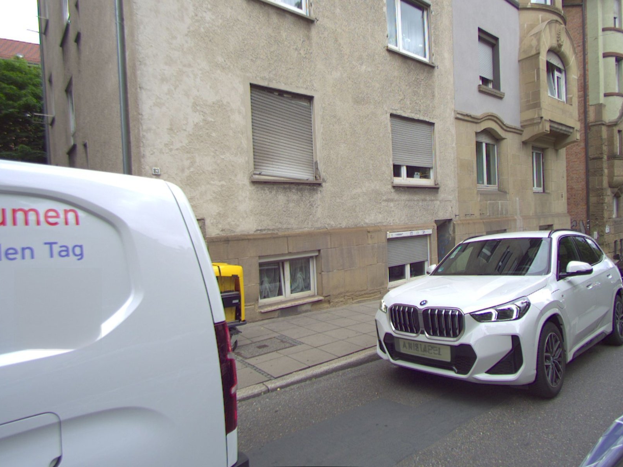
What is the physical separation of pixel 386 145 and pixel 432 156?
1963mm

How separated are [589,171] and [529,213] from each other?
942 cm

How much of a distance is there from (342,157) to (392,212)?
1.97 m

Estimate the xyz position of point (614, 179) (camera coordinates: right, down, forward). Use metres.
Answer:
(15.94, -2.71, 19.93)

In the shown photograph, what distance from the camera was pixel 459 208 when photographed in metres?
11.1

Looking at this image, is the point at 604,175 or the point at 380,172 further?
the point at 604,175

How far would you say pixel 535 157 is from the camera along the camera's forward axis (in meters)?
15.0

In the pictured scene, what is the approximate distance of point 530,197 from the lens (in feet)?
46.3

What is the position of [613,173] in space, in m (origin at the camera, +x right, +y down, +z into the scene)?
(15.83, -3.02, 19.80)

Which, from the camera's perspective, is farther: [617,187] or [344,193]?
[617,187]

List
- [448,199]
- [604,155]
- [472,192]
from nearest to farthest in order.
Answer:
[448,199] → [472,192] → [604,155]

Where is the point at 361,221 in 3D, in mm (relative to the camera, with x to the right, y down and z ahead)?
(1136, -257, 8585)

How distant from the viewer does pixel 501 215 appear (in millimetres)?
12668

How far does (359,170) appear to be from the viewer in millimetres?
8555

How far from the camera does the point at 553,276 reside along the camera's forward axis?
4.09 meters

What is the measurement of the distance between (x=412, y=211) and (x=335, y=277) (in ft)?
9.85

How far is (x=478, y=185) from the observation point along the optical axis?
39.5 ft

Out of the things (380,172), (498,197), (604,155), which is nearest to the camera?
(380,172)

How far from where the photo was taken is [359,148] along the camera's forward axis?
8.55 meters

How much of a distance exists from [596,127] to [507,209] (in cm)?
1157

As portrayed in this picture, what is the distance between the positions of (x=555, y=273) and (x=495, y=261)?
69.8 inches

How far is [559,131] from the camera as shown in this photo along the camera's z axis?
49.4 feet
